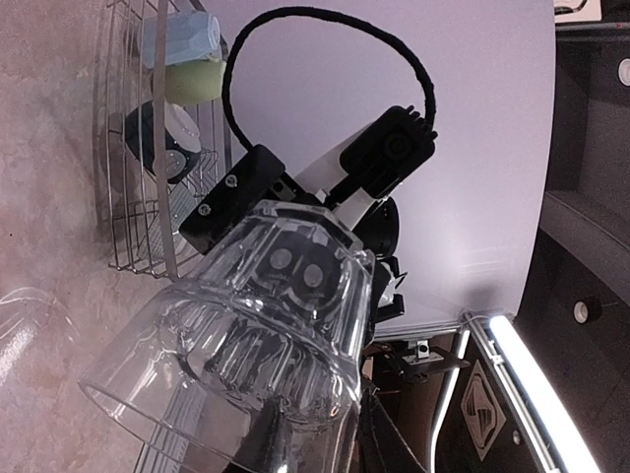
How far into the scene is the pale green mug at column 194, row 84, counting from the camera? [millimeters]
Answer: Approximately 510 mm.
Tell me if the spot at pixel column 297, row 24 is nearer to the camera than 300 mm. True or false?
Answer: false
The spot at pixel column 127, row 299 is it farther from camera than the spot at pixel column 440, row 203? True or false?
Answer: false
